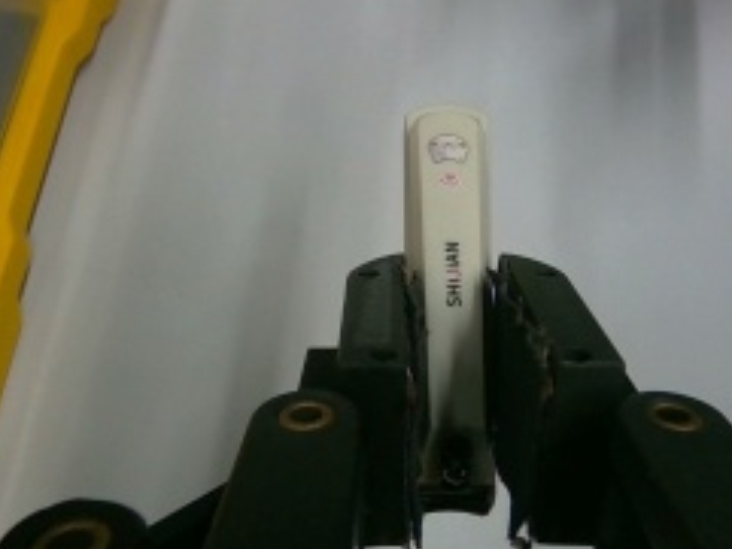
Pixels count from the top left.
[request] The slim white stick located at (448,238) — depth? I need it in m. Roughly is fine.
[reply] 0.09
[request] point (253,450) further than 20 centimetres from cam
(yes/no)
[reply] No.
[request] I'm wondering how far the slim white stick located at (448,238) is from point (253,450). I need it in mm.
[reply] 43
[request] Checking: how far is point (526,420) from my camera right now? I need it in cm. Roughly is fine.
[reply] 8
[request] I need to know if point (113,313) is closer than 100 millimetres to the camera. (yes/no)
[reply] No.
